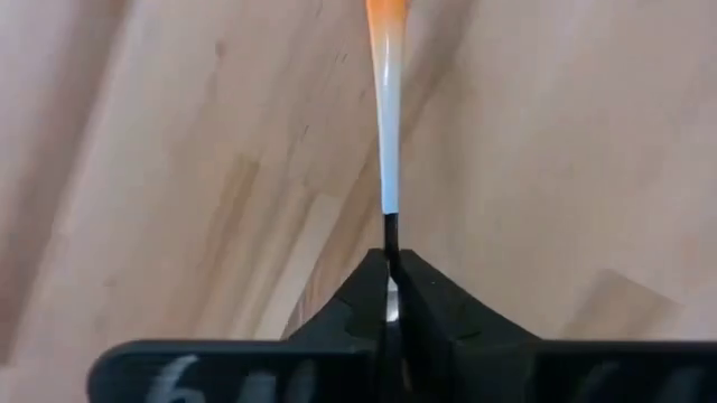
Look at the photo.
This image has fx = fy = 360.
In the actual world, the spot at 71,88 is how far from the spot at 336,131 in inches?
about 3.6 in
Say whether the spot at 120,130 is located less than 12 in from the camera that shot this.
yes
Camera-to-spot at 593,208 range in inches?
about 5.2 in
